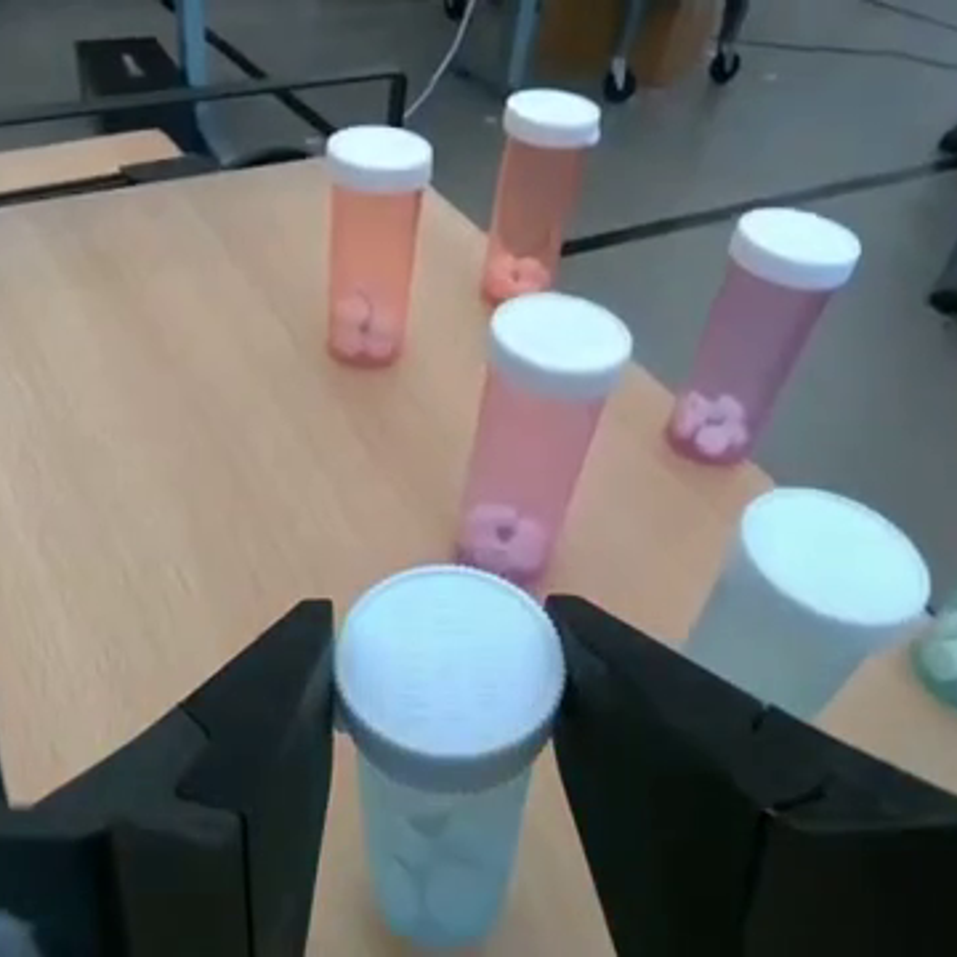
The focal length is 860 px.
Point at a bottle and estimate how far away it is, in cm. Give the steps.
Pixel: (793, 253)
Opposite edges: (691, 455), (811, 214)
Apparent span = √((811 − 691)² + (455 − 214)²) = 269 px
Actual span ≈ 6.4 cm
Depth = focal length × actual span ÷ apparent span = 860 × 6.4 ÷ 269 = 20.5 cm
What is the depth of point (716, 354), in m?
0.21
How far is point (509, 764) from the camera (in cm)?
9.4
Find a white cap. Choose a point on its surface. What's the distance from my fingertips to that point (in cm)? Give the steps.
Where the fingertips would meet: pixel (435, 630), depth ≈ 10.9 cm
White cap: pixel (450, 673), depth ≈ 9.8 cm
Forward = object depth − fingertip depth = 9.8 − 10.9 = -1.1 cm
Right of the fingertips ≈ 0.1 cm
Down from the fingertips ≈ 0.3 cm
Straight-line distance = √(forward² + right² + down²) = √((-1.1)² + 0.1² + 0.3²) = 1.1 cm
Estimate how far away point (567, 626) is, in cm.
9.6
